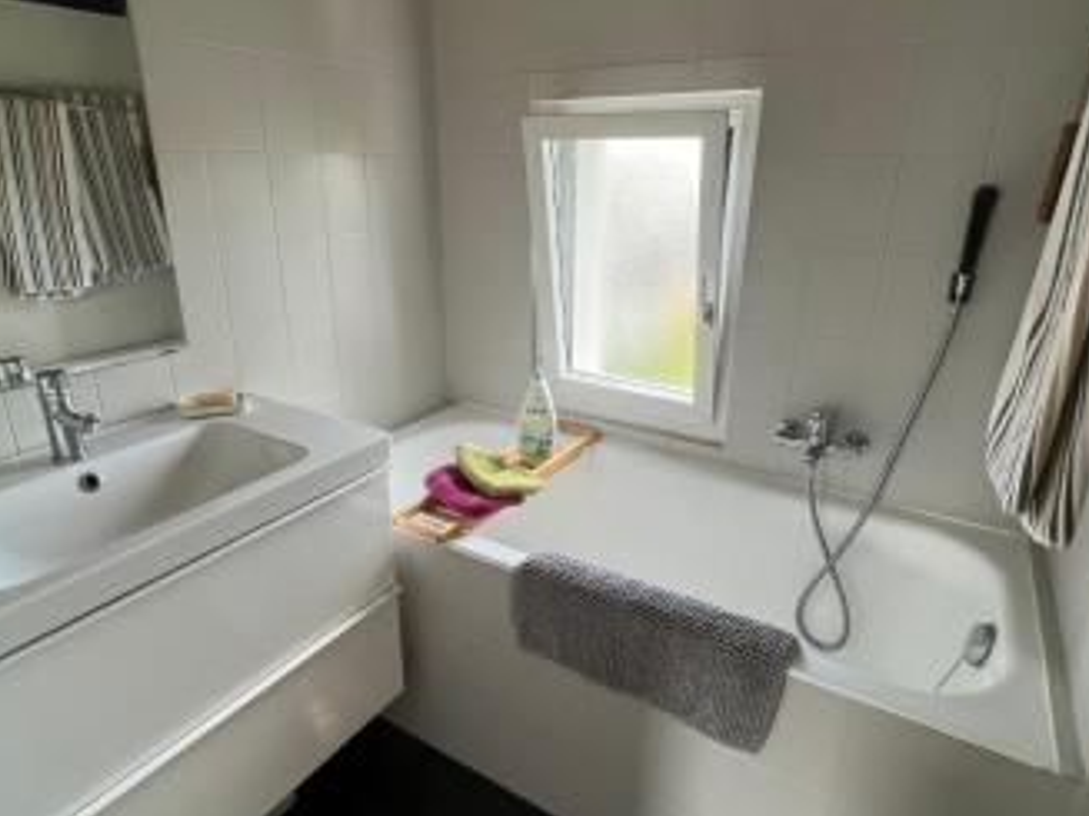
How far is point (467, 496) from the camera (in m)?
1.726
